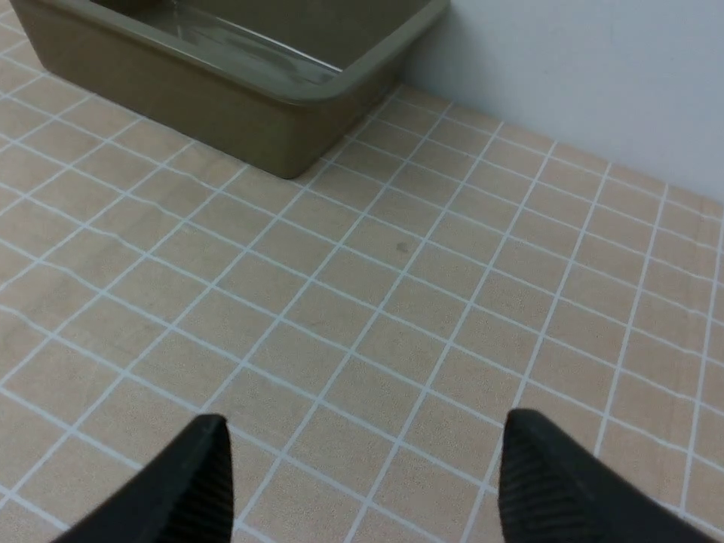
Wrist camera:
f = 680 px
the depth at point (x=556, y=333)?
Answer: I'd say 42.7 centimeters.
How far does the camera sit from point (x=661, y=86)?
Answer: Around 53.2 centimeters.
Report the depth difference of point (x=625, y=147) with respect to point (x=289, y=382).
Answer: Point (x=625, y=147) is 20.2 centimeters farther back.
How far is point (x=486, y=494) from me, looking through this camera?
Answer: Looks like 34.0 centimeters.
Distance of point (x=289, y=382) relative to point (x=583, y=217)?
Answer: The distance is about 27.2 centimeters.
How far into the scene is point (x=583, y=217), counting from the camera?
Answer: Maybe 51.8 centimeters.
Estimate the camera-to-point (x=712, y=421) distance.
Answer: Maybe 39.6 centimeters.
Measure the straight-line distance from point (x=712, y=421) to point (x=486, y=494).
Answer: Around 15.1 centimeters.
